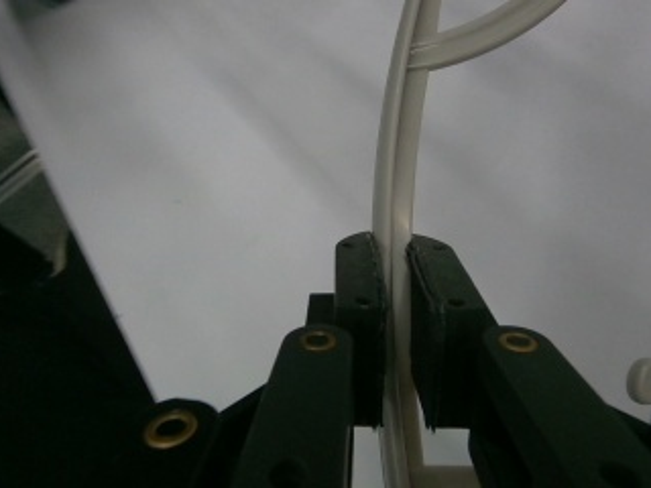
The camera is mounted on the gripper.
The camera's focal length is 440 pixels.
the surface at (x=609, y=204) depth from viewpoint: 0.157 meters.
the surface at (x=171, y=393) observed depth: 0.178 meters.
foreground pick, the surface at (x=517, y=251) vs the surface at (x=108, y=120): The surface at (x=517, y=251).
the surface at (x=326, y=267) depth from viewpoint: 0.180 meters.
